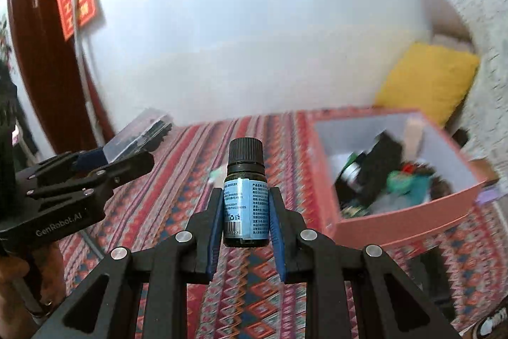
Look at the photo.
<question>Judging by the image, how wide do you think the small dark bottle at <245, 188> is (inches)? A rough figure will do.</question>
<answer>1 in.</answer>
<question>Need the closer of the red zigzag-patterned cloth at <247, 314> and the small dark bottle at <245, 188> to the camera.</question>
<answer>The small dark bottle.</answer>
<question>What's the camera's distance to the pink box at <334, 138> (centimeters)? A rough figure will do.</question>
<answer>53 cm.</answer>
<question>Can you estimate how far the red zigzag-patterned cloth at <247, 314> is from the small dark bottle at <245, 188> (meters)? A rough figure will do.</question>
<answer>0.30 m.</answer>
